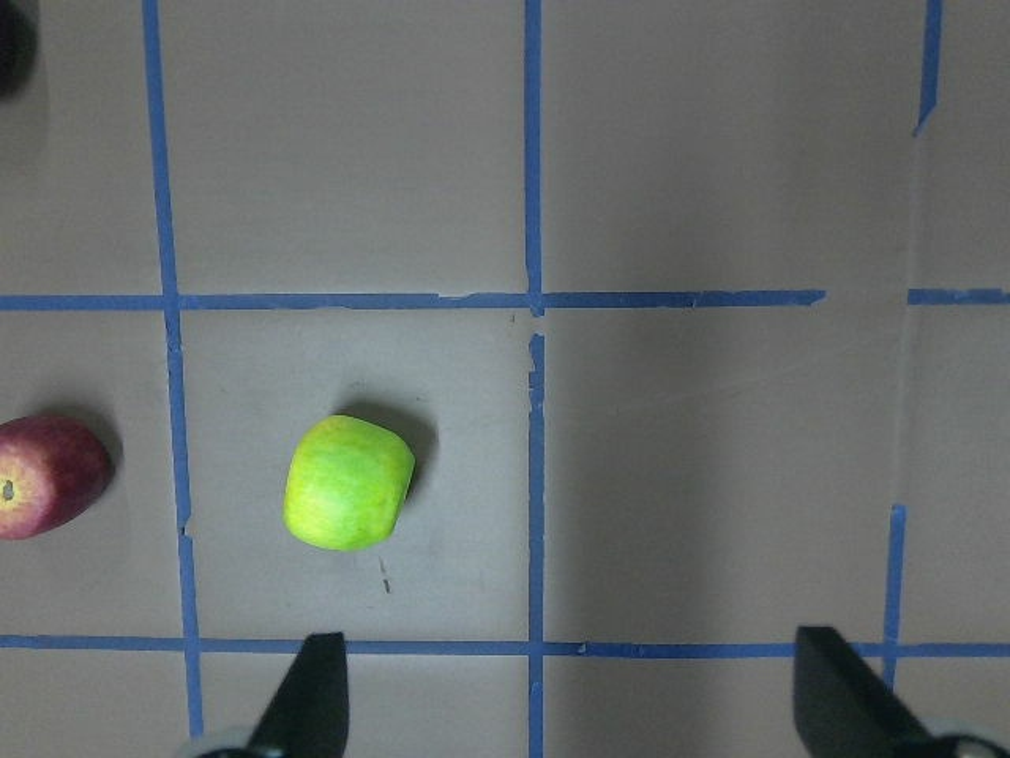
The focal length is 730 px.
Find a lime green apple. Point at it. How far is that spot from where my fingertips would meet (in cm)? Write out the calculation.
Where the fingertips would meet: at (566, 644), depth ~ 16.0 cm
Lime green apple: at (347, 480), depth ~ 41.4 cm
Forward = object depth - fingertip depth = 41.4 - 16.0 = 25.4 cm
Right of the fingertips ~ -10.4 cm
Down from the fingertips ~ -0.2 cm
Total distance = sqrt(forward**2 + right**2 + down**2) = sqrt(25.4**2 + (-10.4)**2 + (-0.2)**2) = 27.4 cm
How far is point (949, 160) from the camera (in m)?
0.448
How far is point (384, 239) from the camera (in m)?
0.467
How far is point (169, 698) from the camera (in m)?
0.515
